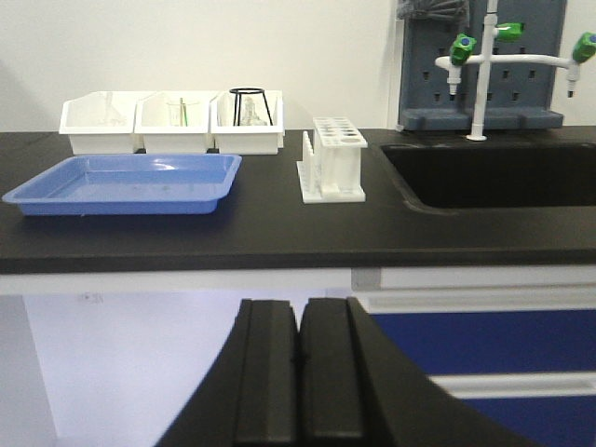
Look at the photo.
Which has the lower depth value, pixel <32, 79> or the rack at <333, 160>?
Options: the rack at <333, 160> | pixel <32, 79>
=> the rack at <333, 160>
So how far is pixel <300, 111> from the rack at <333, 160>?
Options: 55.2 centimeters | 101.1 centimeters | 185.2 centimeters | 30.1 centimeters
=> 55.2 centimeters
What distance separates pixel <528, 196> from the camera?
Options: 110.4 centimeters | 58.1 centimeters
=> 110.4 centimeters
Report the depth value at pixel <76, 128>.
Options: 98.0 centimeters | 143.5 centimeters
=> 98.0 centimeters
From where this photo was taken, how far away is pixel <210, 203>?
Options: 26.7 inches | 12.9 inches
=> 26.7 inches
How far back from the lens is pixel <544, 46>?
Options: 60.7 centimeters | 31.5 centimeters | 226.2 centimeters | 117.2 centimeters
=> 117.2 centimeters
